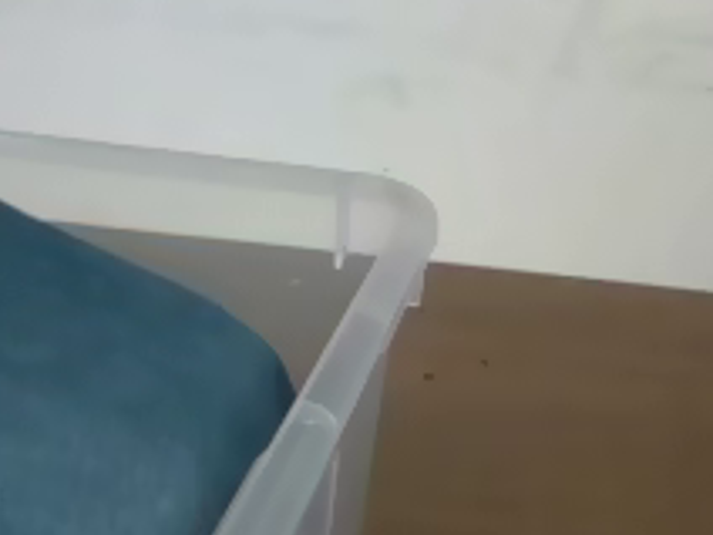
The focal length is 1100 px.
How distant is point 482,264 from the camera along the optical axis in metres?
0.640

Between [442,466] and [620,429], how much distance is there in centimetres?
8.9

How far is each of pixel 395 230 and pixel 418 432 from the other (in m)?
0.172

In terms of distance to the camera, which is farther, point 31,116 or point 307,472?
point 31,116

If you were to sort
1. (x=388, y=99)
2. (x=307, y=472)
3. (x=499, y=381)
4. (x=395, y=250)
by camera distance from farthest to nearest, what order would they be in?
(x=388, y=99), (x=499, y=381), (x=395, y=250), (x=307, y=472)

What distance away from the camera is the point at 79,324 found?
290 mm

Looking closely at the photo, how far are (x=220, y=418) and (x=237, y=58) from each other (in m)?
0.361

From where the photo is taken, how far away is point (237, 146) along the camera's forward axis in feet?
2.078

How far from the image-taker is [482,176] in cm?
61.9

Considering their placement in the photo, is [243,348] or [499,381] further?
[499,381]

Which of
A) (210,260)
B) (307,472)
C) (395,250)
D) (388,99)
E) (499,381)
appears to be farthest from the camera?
(388,99)

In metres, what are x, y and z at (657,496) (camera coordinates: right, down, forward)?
(0.122, 0.093, 0.429)

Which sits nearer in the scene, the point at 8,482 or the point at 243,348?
the point at 8,482

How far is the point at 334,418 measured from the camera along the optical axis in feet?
0.731

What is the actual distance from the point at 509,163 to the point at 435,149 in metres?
0.042

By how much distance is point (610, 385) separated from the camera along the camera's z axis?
0.516 meters

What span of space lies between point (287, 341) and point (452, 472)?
11.3 cm

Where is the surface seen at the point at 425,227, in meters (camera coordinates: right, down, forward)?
(0.021, -0.011, 0.320)

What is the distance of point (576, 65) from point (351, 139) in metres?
0.129

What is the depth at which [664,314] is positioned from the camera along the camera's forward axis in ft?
1.948

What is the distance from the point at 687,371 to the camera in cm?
53.1

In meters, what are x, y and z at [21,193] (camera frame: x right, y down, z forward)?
(-0.109, -0.023, 0.372)

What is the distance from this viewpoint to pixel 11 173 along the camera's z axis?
37.0 centimetres
